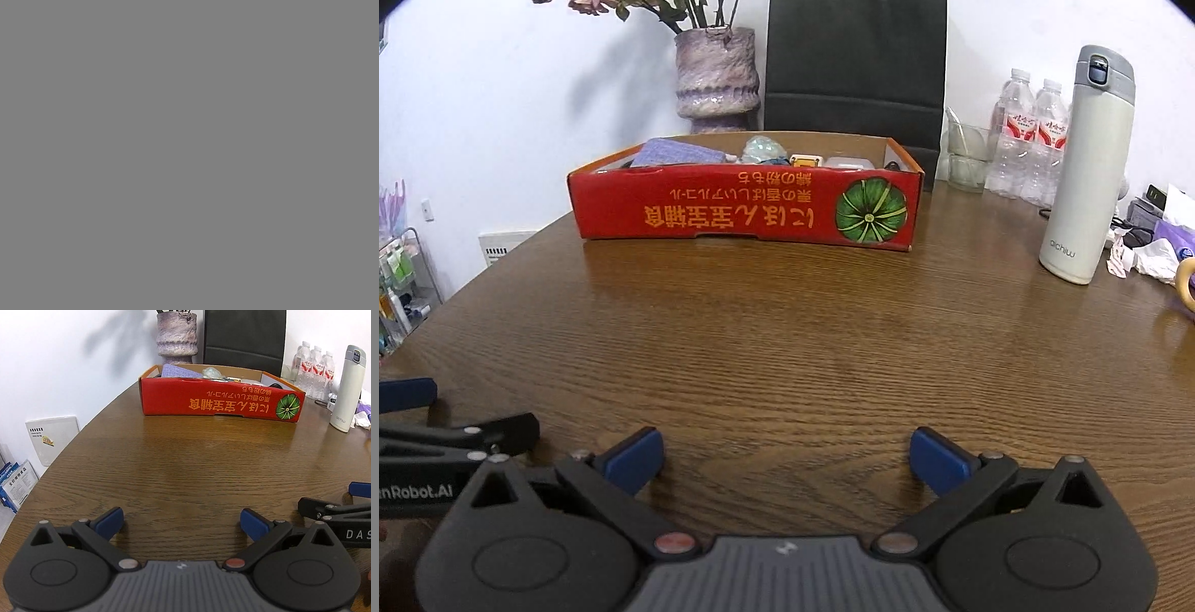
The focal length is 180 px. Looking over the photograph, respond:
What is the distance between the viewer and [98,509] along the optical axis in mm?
156

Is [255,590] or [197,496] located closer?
[255,590]

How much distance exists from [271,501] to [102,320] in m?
0.770

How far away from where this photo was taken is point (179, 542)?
13.4cm

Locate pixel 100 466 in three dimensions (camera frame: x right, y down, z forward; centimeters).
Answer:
(-10.5, 0.5, 20.9)

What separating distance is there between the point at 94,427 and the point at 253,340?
19.68 inches

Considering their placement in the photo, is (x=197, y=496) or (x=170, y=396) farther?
(x=170, y=396)

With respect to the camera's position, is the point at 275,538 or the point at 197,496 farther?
the point at 197,496

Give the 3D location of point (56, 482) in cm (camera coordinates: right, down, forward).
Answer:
(-15.5, 2.6, 18.1)

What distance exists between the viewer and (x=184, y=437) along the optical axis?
263mm

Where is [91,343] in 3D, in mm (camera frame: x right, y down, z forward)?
(-367, -468, 543)

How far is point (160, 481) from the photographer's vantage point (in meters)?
0.189

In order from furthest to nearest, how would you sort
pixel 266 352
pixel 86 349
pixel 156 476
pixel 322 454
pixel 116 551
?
pixel 86 349
pixel 266 352
pixel 322 454
pixel 156 476
pixel 116 551

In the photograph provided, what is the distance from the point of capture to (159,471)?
0.662ft

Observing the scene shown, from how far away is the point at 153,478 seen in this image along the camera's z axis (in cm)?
19.3

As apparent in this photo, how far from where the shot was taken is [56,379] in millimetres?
625

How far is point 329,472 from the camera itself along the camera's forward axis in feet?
0.678

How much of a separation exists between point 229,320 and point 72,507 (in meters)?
0.587

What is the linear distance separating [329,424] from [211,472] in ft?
1.327

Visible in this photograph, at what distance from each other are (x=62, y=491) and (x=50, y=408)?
82.2cm

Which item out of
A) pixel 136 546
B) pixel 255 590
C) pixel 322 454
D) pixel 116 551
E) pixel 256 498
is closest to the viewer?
pixel 255 590

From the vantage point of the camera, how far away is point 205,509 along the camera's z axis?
0.161m

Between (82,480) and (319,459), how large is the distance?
1.087 feet
